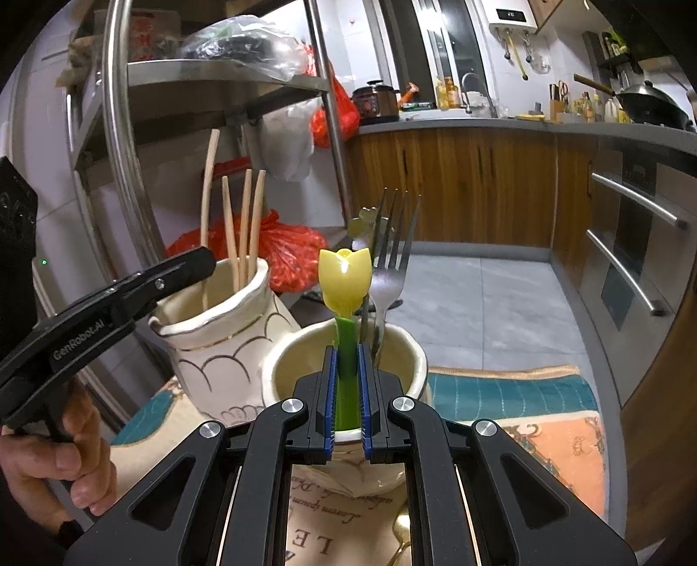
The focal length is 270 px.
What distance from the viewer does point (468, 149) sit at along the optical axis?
1.131 meters

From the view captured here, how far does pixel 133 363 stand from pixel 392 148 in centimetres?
145.0

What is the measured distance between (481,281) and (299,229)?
1.001 meters

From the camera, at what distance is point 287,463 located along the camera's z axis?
63mm

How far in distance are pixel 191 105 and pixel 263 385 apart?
0.599 metres

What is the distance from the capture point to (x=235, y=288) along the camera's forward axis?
16.6 centimetres

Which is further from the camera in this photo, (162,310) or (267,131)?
(267,131)

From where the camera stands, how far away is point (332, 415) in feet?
0.259

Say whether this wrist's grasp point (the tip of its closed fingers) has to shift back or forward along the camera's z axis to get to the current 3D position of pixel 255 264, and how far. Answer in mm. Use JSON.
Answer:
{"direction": "forward", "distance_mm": 30}

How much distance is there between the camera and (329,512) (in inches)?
5.14

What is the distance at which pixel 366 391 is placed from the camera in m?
0.087

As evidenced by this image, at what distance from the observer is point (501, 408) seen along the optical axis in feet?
0.561

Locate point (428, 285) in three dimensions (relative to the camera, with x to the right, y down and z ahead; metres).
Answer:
(0.386, -0.014, 1.275)

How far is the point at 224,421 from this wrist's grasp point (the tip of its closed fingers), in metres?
0.085

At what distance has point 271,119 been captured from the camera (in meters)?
0.678

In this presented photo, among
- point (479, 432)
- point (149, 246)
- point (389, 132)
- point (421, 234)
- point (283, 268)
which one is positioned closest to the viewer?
point (479, 432)

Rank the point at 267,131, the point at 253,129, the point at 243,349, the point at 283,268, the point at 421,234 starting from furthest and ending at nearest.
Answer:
the point at 421,234
the point at 253,129
the point at 267,131
the point at 283,268
the point at 243,349

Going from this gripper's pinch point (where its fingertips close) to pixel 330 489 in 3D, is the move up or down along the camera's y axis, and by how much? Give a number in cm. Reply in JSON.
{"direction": "down", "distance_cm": 7.0}

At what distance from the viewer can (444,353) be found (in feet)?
2.915

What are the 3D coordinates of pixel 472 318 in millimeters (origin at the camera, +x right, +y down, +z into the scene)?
(505, 125, 1008)

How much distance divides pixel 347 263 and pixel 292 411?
2.87 inches

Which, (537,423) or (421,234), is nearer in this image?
(537,423)

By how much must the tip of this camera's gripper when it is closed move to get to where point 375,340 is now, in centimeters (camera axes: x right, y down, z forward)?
(1.3, -1.0, 0.8)

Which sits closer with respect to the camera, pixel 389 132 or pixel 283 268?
pixel 283 268

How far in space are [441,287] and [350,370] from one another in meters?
1.207

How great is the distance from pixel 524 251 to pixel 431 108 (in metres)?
1.195

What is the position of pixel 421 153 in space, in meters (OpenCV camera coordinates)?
(0.378, -0.703, 1.241)
